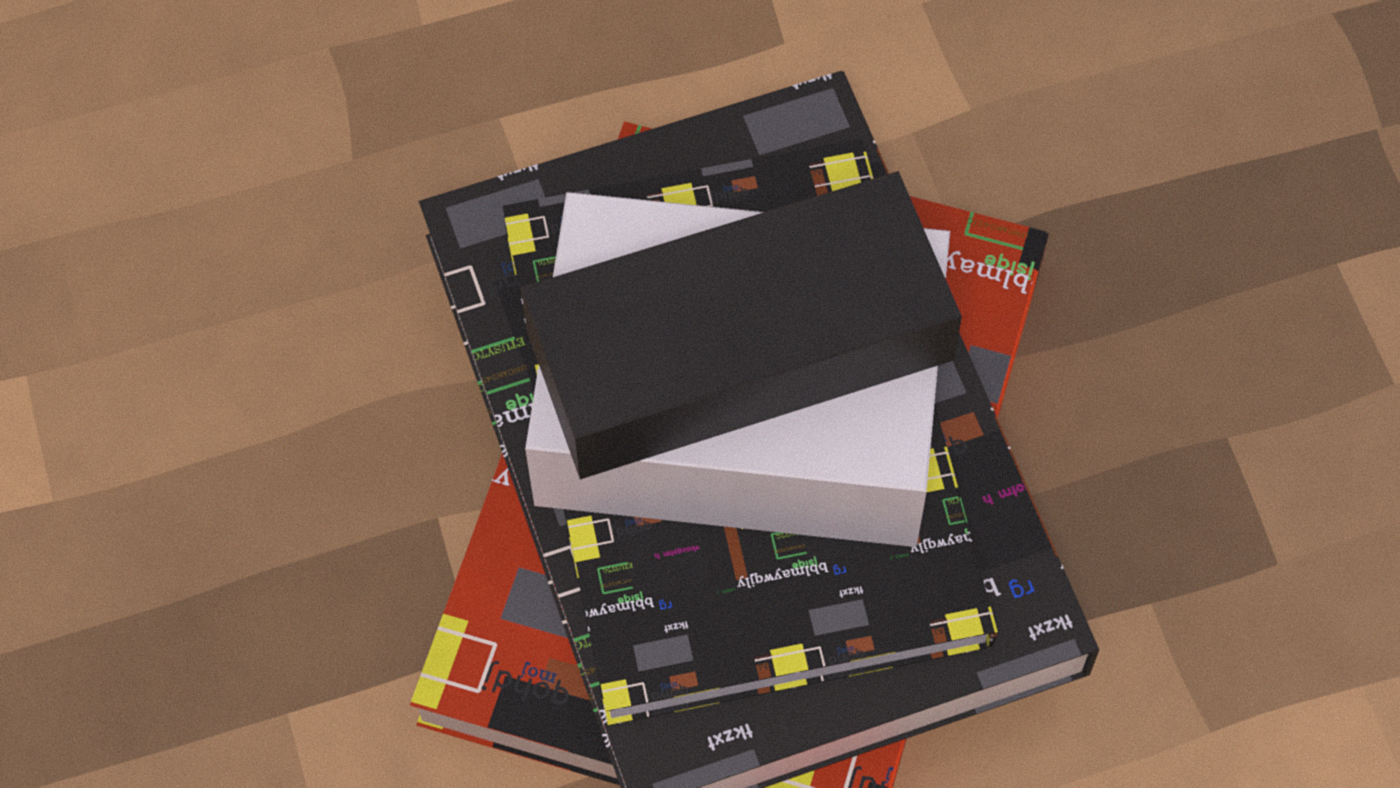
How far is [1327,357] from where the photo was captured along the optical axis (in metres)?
1.015

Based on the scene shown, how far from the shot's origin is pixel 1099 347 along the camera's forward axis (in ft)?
3.337

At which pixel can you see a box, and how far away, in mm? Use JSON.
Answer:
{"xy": [740, 323], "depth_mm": 855}

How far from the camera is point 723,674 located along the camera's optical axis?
89.3cm

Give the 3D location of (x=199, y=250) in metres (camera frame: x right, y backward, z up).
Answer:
(-0.192, -1.037, 0.055)

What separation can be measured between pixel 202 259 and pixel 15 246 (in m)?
0.073

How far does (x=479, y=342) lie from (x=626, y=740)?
0.517 ft

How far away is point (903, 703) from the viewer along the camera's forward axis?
905 millimetres

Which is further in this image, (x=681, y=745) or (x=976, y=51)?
(x=976, y=51)

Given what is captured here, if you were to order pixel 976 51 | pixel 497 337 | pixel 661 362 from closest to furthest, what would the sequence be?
1. pixel 661 362
2. pixel 497 337
3. pixel 976 51

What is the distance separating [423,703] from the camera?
36.79 inches

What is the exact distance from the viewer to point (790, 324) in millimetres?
855

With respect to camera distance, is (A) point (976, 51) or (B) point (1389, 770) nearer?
(B) point (1389, 770)

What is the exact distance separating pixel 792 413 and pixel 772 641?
7.9cm

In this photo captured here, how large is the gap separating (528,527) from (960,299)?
18.2cm

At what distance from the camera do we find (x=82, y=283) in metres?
1.031

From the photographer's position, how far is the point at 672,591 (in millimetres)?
905

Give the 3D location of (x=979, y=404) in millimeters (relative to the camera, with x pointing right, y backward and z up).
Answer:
(99, -952, -4)
